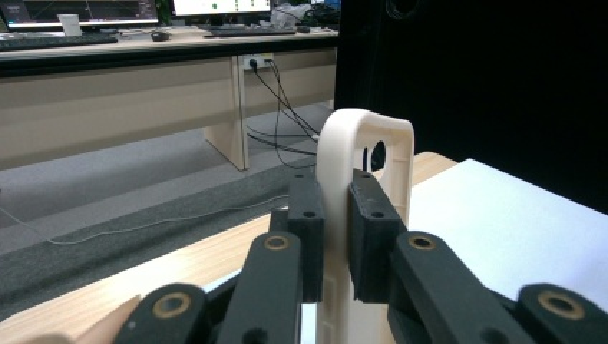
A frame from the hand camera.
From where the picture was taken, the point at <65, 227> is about 1.303 metres away.
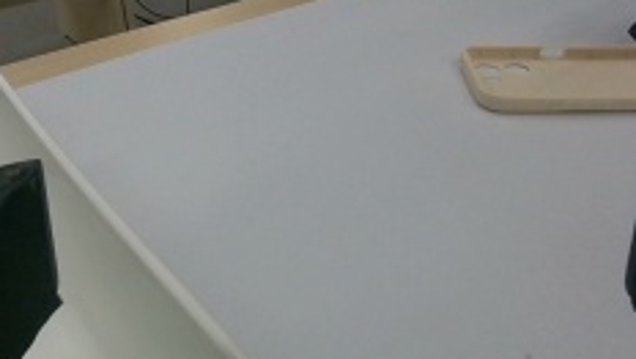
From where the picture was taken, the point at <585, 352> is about 0.233 metres away.
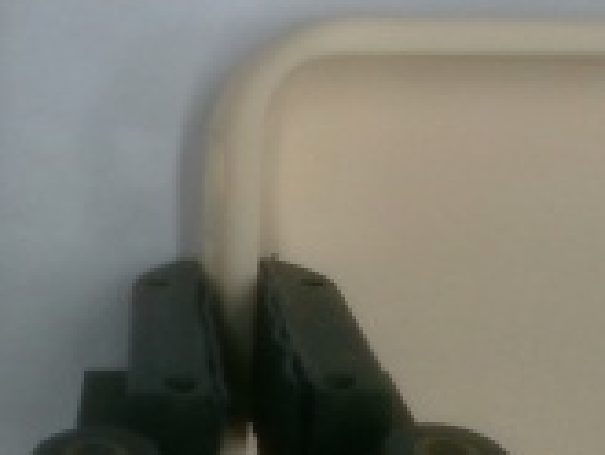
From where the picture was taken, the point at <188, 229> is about 0.093 metres away.
